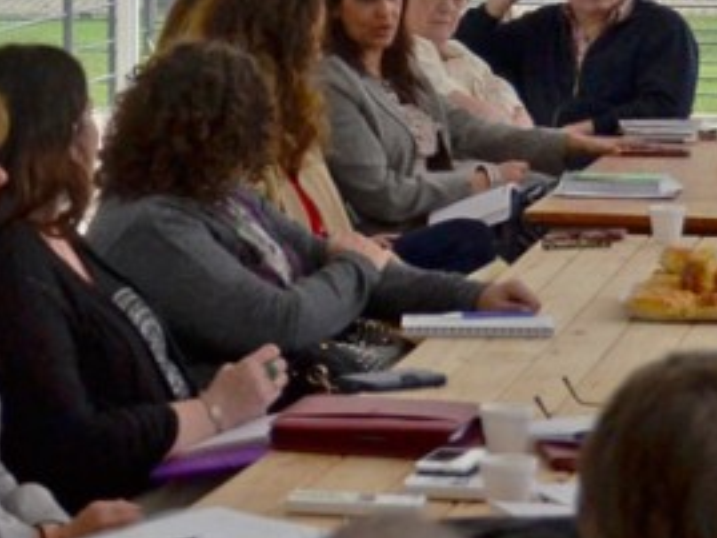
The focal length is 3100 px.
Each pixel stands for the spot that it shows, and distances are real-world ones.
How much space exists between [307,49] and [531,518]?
10.7 ft

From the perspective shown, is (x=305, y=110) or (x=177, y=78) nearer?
(x=177, y=78)

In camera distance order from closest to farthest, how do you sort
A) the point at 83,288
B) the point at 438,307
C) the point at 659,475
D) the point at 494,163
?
the point at 659,475, the point at 83,288, the point at 438,307, the point at 494,163

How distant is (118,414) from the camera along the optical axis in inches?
199

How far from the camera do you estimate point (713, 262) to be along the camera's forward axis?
19.8ft

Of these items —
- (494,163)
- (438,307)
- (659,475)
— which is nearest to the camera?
(659,475)

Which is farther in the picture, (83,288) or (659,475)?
(83,288)

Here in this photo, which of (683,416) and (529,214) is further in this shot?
(529,214)

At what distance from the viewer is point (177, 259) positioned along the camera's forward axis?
18.7 feet

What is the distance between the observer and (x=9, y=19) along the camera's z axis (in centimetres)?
1314

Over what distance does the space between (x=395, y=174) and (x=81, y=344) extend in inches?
110

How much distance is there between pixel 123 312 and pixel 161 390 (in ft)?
0.49

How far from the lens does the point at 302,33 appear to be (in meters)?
6.73

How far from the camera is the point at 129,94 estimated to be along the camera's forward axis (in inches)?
227

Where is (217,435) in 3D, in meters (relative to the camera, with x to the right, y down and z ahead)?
(-0.24, 0.28, 5.23)

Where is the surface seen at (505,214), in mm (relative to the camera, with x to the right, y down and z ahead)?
(372, -138, 7888)

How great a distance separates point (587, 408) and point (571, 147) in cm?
397

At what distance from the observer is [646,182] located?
308 inches

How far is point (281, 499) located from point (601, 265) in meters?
2.44

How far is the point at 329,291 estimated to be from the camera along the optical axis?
593cm

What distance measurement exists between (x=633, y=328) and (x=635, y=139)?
326 centimetres

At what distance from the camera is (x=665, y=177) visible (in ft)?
26.2

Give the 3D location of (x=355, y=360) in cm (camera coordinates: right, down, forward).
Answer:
(-1, 18, 615)
